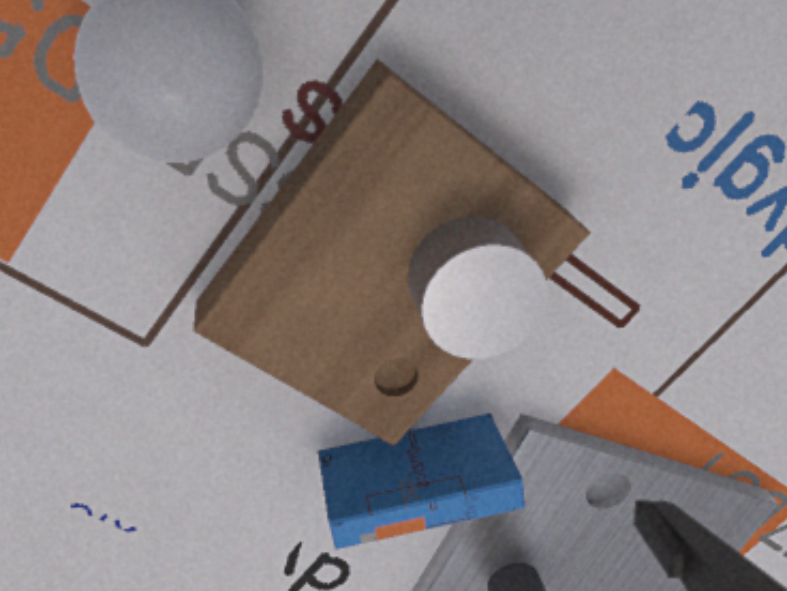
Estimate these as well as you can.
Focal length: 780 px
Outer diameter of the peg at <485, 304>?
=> 3.1 centimeters
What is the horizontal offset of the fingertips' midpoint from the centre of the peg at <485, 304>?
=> 5.1 centimeters
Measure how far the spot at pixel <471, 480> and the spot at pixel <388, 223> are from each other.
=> 7.9 centimeters
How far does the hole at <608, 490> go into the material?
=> 0.4 centimeters
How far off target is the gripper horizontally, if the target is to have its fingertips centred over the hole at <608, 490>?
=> 14.0 centimeters
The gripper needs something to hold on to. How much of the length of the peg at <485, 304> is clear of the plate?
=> 1.8 centimeters
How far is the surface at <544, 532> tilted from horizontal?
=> 0°
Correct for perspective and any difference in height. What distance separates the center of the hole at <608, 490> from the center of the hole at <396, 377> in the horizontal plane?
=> 9.3 centimeters
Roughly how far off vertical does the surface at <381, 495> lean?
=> 0°
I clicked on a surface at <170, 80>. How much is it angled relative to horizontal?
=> 7°
